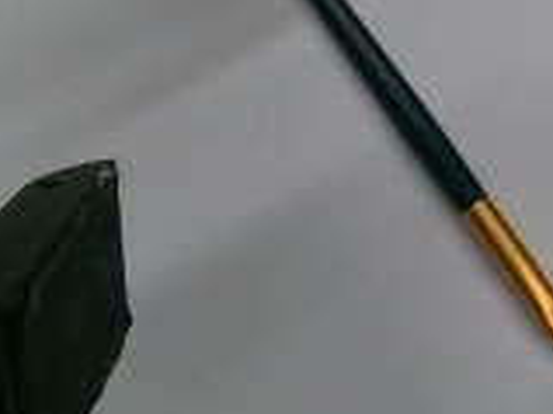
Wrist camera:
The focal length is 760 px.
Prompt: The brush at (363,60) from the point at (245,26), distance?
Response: about 0.029 m

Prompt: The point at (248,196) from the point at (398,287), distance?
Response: about 0.040 m

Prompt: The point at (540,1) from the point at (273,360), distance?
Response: about 0.107 m

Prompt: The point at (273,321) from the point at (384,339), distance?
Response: about 0.025 m

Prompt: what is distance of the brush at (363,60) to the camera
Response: about 0.176 m

